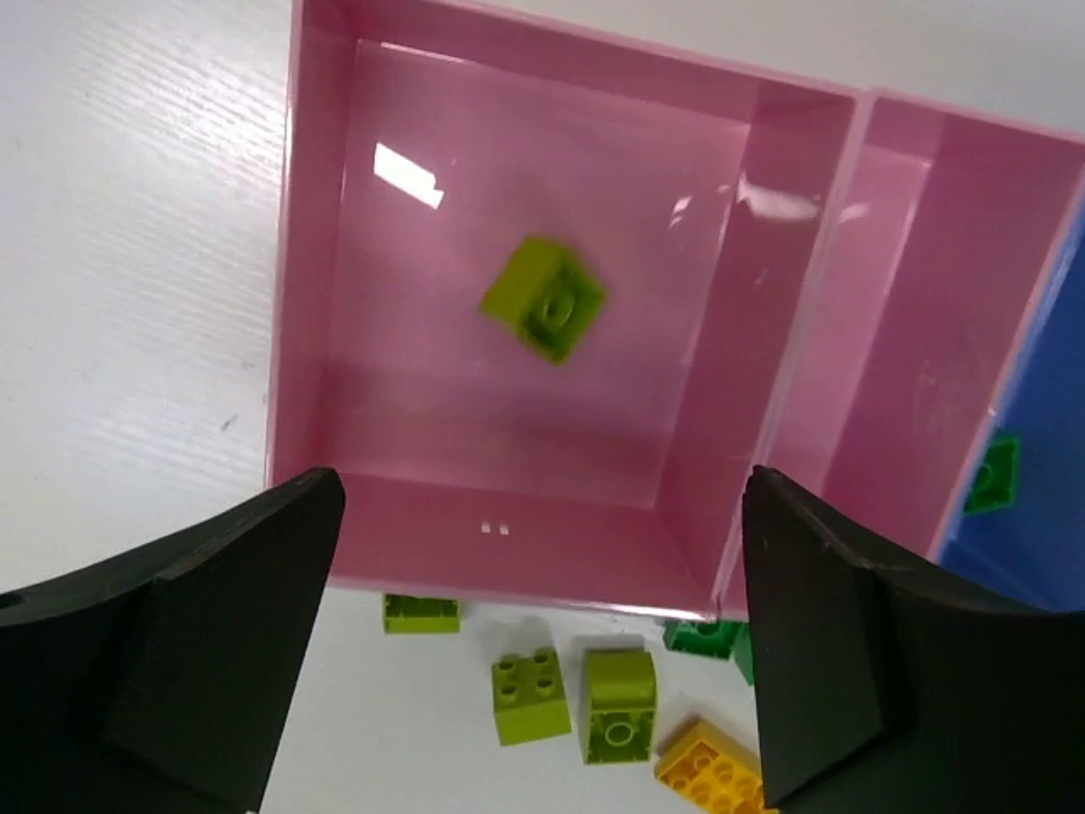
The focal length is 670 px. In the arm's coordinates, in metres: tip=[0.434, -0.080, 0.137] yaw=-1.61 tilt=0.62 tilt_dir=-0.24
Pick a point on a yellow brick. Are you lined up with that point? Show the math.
Yellow brick: at (706, 767)
Where the gripper would land if lowered straight down: (486, 373)
Offset right in the picture ≈ 0.101 m
Offset up in the picture ≈ -0.191 m
Picture right, in the arm's axes = (cos(yaw), sin(yaw)) = (cos(-1.61), sin(-1.61)) = (-0.039, -0.999)
Picture up, in the arm's axes = (-sin(yaw), cos(yaw)) = (0.999, -0.039)
Move = offset right * picture right + offset up * picture up = 0.101 * (-0.039, -0.999) + (-0.191) * (0.999, -0.039) = (-0.195, -0.093) m
New position = tip + move = (0.434, -0.080) + (-0.195, -0.093) = (0.239, -0.173) m
Length of the move = sqrt((-0.195)^2 + (-0.093)^2) = 0.216 m
Lined up (within 0.02 m)? 0.216 >= 0.02, so no
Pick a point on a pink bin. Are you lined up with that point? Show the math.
Pink bin: at (458, 131)
Where the gripper would land if lowered straight down: (486, 373)
Offset right in the picture ≈ -0.009 m
Offset up in the picture ≈ 0.088 m
Picture right, in the arm's axes = (cos(yaw), sin(yaw)) = (cos(-1.61), sin(-1.61)) = (-0.039, -0.999)
Picture up, in the arm's axes = (-sin(yaw), cos(yaw)) = (0.999, -0.039)
Move = offset right * picture right + offset up * picture up = -0.009 * (-0.039, -0.999) + 0.088 * (0.999, -0.039) = (0.088, 0.006) m
New position = tip + move = (0.434, -0.080) + (0.088, 0.006) = (0.522, -0.074) m
Length of the move = sqrt(0.088^2 + 0.006^2) = 0.088 m
Lined up (within 0.02 m)? 0.088 >= 0.02, so no
